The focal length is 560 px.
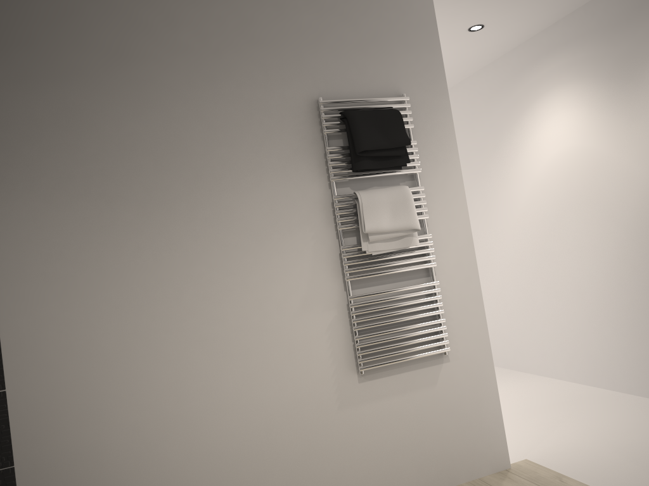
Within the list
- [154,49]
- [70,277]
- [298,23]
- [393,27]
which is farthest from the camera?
[393,27]

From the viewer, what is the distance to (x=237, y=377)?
2.38 metres

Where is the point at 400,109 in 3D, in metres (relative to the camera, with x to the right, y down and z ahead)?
(0.38, -0.57, 2.78)

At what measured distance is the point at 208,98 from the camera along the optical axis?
8.10 feet

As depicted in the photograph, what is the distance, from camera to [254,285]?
96.3 inches

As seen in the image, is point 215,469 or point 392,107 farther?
point 392,107

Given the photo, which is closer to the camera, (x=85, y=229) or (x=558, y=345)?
(x=85, y=229)

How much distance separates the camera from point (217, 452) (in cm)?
232

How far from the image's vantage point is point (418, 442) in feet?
8.60

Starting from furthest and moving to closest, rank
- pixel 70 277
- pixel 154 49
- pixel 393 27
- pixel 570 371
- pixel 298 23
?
pixel 570 371 → pixel 393 27 → pixel 298 23 → pixel 154 49 → pixel 70 277

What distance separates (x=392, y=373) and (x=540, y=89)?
254 cm

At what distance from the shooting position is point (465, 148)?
5.00m

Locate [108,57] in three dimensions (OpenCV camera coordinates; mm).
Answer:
(-905, -698, 2348)

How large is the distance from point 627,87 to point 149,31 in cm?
276

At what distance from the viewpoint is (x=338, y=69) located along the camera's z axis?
2.70m

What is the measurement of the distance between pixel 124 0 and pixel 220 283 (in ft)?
4.19

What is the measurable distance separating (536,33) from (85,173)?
3.25 m

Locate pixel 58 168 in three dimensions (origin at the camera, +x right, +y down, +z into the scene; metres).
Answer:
(-1.06, -0.22, 2.24)

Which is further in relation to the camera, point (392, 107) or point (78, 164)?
point (392, 107)

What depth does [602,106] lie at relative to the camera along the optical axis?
141 inches

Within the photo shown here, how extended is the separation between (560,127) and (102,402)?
3353mm

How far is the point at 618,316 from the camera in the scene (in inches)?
144

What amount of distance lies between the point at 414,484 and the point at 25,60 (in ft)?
8.14
